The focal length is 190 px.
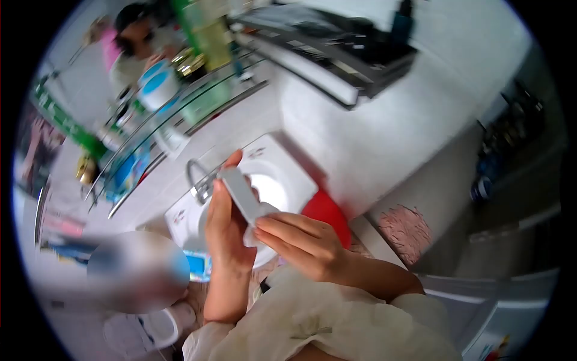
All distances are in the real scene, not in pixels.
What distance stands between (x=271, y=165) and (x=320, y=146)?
0.209 m

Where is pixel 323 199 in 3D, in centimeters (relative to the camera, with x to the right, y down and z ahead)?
(13.5, 6.0, 82.9)

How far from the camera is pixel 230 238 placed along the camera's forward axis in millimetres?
197

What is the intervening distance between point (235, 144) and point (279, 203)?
0.293 meters

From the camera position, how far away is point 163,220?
0.737 meters

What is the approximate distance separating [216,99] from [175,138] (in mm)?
132

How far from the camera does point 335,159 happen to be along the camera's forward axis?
61.3 cm

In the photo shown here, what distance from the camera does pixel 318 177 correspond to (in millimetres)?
850

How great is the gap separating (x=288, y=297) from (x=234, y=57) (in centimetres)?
54.8

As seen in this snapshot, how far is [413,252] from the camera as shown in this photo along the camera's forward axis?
1.321 meters

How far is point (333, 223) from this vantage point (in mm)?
827

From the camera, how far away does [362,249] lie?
134.9cm

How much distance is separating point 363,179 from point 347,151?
10.0 centimetres

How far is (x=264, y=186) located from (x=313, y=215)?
234 millimetres

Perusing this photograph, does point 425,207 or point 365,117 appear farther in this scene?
point 425,207

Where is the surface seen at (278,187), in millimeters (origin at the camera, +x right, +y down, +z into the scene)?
(-60, 6, 708)

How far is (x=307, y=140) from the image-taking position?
0.723 metres

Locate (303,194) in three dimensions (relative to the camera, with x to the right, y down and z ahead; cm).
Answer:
(3.7, 2.9, 68.6)

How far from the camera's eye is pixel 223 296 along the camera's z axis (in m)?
0.229
